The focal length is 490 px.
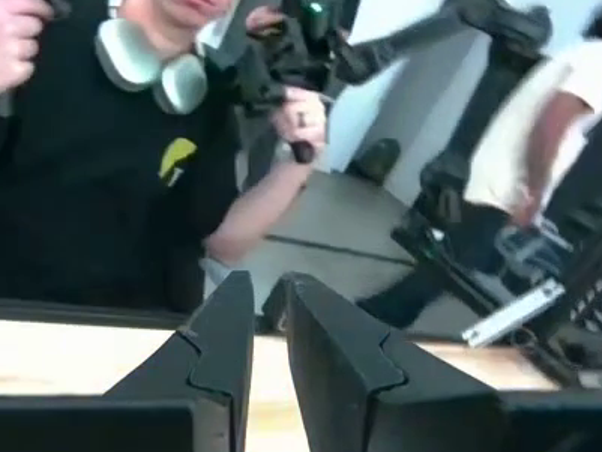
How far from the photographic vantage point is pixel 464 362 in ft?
1.984

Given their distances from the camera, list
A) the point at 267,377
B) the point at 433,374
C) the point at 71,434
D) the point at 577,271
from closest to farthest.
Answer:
the point at 71,434 → the point at 433,374 → the point at 267,377 → the point at 577,271

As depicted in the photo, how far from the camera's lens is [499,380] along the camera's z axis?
61.0 centimetres

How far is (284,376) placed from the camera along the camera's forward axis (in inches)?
16.04

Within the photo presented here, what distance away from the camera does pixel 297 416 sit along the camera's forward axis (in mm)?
373

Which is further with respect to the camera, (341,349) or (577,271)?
(577,271)

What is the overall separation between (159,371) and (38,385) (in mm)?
265

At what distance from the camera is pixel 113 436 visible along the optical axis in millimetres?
33

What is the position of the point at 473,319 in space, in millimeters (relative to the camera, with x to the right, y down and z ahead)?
(246, 134, 750)

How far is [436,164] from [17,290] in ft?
2.156

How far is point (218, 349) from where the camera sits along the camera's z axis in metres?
0.069

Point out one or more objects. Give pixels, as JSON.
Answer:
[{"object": "seated person", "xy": [78, 141]}]

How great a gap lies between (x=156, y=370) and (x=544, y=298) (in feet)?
2.353

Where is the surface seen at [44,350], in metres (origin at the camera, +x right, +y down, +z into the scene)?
(-0.165, 0.081, 0.297)

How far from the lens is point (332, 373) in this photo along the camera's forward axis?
0.076 m

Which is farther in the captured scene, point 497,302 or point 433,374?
point 497,302

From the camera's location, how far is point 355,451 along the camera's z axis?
6.9cm

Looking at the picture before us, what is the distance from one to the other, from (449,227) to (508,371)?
0.280 metres
